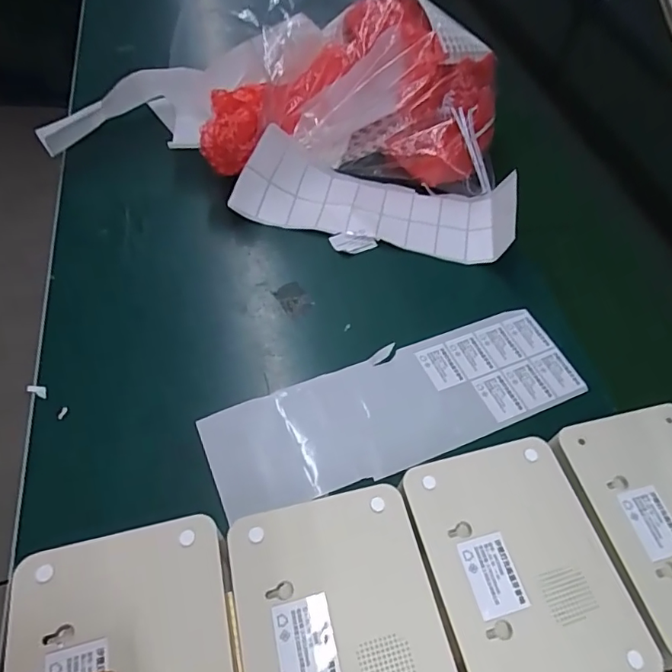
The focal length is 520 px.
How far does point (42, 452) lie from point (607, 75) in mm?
1016

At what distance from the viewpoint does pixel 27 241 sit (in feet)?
4.938

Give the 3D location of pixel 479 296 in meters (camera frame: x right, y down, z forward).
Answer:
(0.132, -0.036, 0.465)

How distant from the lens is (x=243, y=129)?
1.572ft

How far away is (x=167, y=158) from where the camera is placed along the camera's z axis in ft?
1.721

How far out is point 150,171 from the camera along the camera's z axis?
20.32 inches

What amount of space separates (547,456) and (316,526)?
153 mm

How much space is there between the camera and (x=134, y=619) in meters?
0.267

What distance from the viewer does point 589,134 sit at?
37.04 inches

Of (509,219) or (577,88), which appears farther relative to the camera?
(577,88)

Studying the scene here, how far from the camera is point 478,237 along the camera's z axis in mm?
505

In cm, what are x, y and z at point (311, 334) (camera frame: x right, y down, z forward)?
(-2.0, -0.1, 43.5)

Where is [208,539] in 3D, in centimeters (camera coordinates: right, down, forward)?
(-7.0, 11.2, 28.8)

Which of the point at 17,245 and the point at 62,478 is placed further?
the point at 17,245

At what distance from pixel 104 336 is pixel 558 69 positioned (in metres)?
0.946

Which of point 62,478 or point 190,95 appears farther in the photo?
point 190,95

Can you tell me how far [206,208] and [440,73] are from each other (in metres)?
0.268

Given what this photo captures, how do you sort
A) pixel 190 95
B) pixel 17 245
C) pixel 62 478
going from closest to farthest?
pixel 62 478 < pixel 190 95 < pixel 17 245

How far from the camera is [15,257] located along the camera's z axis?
1496mm

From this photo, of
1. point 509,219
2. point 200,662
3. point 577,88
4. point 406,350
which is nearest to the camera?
point 200,662

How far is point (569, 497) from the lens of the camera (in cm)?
31.3

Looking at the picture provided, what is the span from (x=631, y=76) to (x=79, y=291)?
933mm

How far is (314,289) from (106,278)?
182 mm
